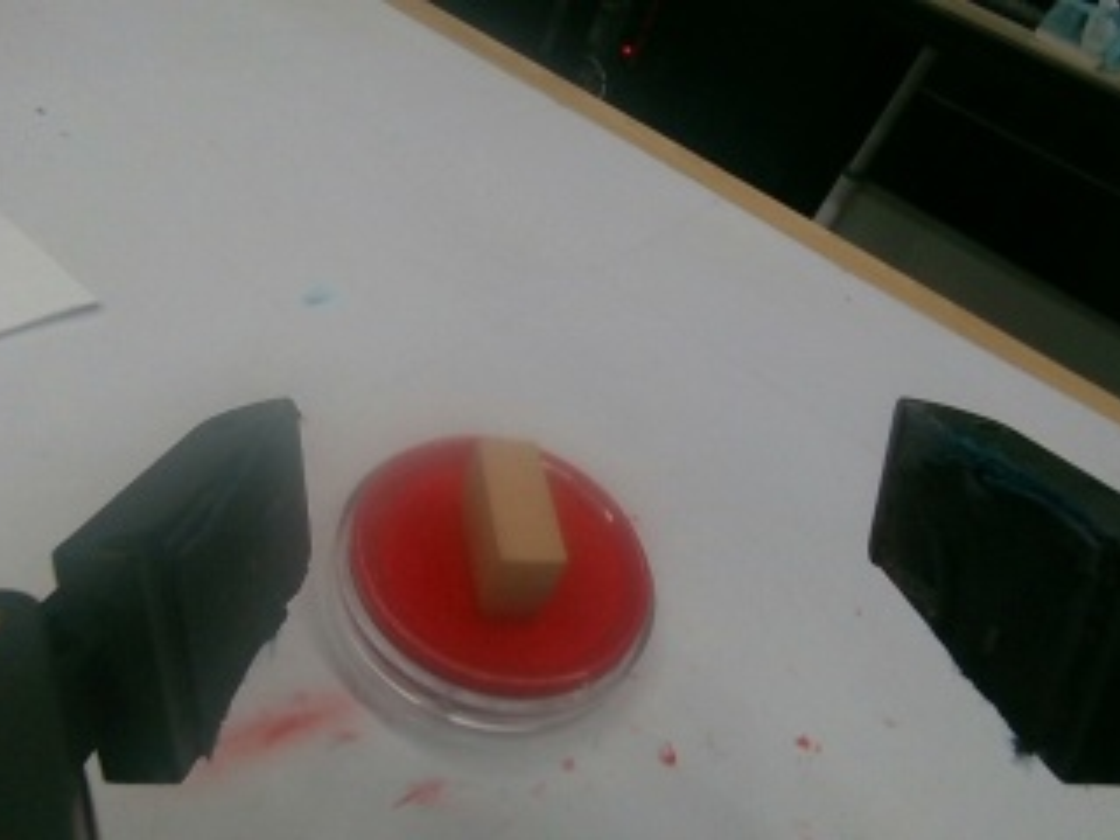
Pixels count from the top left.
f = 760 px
how long the small tan wooden block in real life
[meters] Number only.
Answer: 0.040
